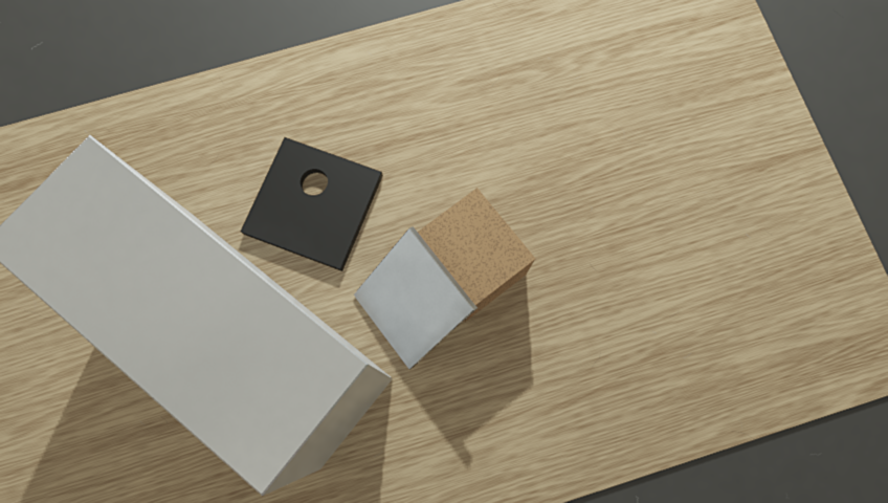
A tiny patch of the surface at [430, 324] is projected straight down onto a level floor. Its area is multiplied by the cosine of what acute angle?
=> About 47°
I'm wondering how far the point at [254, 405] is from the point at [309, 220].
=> About 184 mm
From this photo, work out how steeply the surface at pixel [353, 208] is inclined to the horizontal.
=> About 0°
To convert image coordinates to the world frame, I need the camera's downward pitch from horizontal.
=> About 76°
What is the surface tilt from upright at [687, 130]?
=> About 90°
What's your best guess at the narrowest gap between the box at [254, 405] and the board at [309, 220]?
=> About 12 mm
